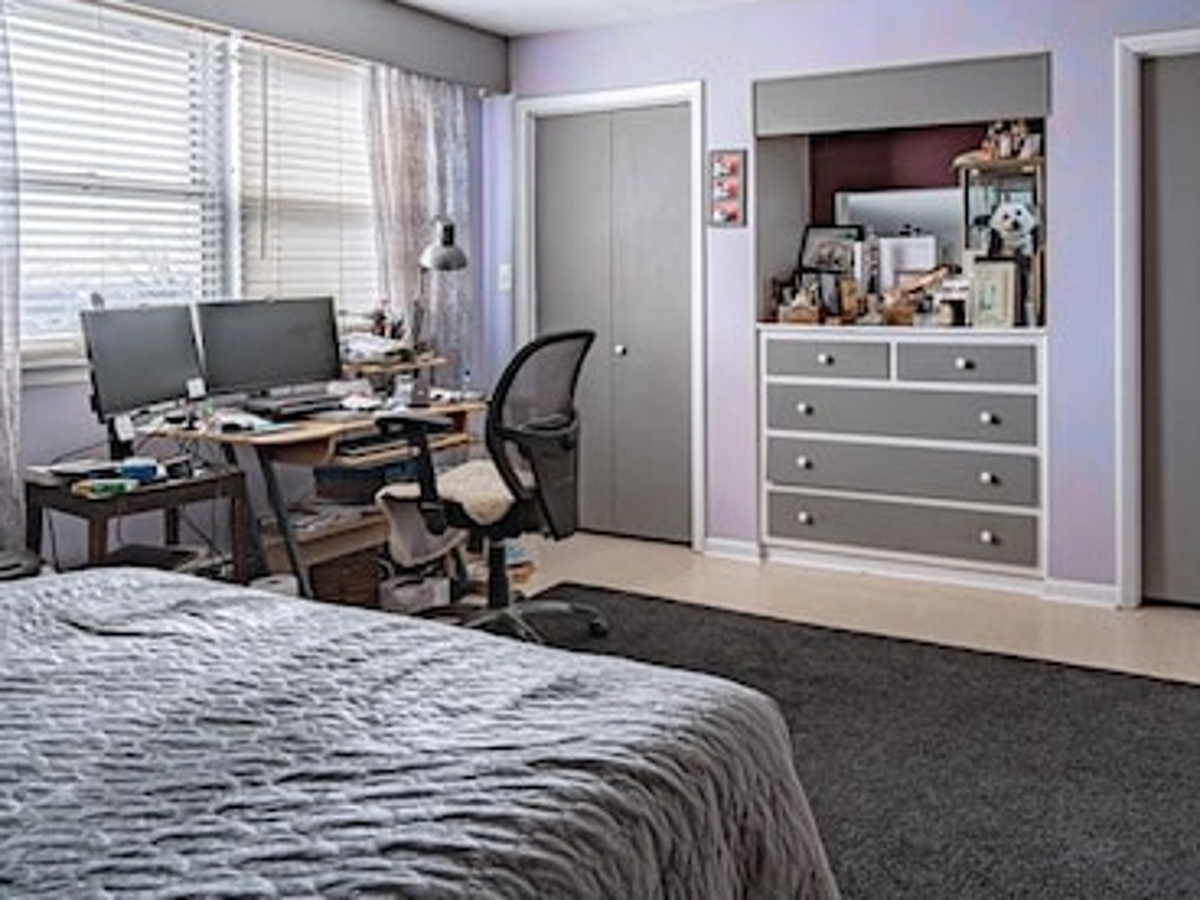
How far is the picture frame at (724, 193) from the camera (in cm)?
467.2
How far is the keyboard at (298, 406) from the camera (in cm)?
362.9
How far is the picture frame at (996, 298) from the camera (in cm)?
416.4
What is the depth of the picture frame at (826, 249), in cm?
475.8
